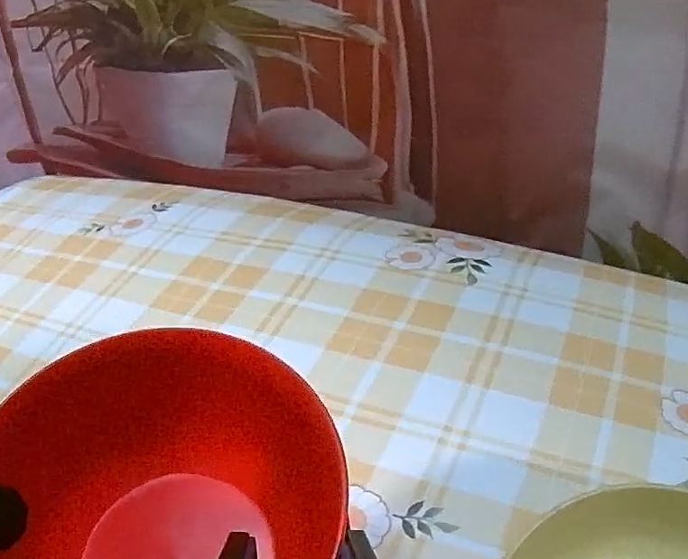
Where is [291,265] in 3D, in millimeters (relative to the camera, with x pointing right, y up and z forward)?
(-34, 9, 430)

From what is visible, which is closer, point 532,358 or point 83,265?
point 532,358

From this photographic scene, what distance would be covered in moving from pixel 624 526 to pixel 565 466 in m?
0.065

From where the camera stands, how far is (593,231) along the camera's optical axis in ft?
1.600

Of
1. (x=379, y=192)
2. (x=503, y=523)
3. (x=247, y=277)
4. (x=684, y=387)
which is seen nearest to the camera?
(x=503, y=523)

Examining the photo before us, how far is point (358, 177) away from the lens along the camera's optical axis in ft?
1.888

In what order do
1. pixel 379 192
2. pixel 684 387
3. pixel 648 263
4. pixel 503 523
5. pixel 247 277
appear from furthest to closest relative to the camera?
pixel 379 192, pixel 648 263, pixel 247 277, pixel 684 387, pixel 503 523

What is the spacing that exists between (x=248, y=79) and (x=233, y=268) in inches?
8.35

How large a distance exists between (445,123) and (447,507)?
12.50 inches

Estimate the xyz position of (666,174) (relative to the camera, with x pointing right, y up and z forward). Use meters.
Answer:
(0.225, 0.080, 0.432)

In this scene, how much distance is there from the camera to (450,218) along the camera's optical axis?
552 mm

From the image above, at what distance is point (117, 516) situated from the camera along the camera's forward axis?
17.6 centimetres

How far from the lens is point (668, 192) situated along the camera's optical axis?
17.25 inches

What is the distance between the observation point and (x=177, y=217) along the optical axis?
49.7 centimetres

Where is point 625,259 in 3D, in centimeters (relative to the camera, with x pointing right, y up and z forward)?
(21.5, 2.1, 48.8)

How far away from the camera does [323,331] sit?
1.224ft

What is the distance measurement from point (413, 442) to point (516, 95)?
0.882 feet

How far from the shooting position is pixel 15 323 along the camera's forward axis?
39.0 cm

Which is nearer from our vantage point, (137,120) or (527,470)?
(527,470)

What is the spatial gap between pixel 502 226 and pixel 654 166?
137 millimetres

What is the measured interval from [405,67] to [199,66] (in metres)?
0.192

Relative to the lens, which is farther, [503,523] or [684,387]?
[684,387]

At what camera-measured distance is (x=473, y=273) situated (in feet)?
1.352
